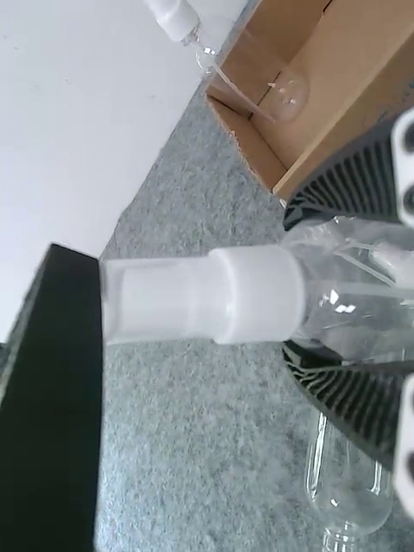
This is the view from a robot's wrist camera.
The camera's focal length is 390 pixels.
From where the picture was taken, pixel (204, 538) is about 11.9 in away.
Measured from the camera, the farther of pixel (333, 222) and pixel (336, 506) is pixel (336, 506).
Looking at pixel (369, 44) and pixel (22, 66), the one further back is pixel (22, 66).
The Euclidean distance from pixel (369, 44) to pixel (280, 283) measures 10.8 in.
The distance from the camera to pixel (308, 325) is 4.0 in.
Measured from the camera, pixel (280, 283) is 3.8 in away.
